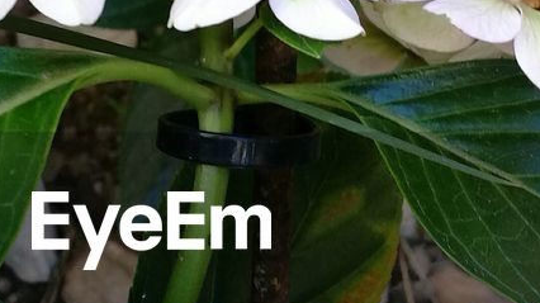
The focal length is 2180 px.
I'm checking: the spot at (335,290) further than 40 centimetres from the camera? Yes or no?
yes
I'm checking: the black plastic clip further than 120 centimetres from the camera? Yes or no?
no
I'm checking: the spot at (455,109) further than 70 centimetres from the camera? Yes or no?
no
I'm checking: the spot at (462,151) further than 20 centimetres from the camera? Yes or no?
yes
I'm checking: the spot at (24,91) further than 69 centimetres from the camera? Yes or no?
no
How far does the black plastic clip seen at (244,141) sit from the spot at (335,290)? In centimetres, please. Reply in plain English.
Looks like 13.1 centimetres.
